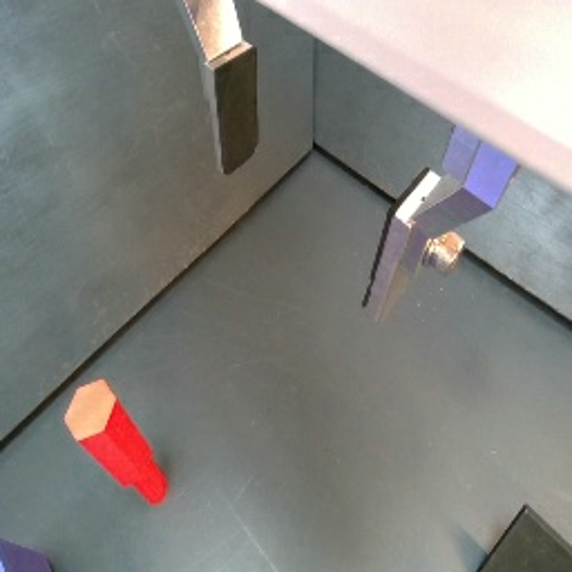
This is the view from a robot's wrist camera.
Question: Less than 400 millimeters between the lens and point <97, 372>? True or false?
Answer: true

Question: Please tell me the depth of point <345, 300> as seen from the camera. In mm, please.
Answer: approx. 306 millimeters

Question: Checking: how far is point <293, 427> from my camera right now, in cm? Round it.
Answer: approx. 25 centimeters

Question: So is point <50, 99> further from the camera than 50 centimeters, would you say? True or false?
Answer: false

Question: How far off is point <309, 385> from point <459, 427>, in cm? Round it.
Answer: approx. 11 centimeters

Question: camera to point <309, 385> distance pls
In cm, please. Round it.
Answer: approx. 27 centimeters

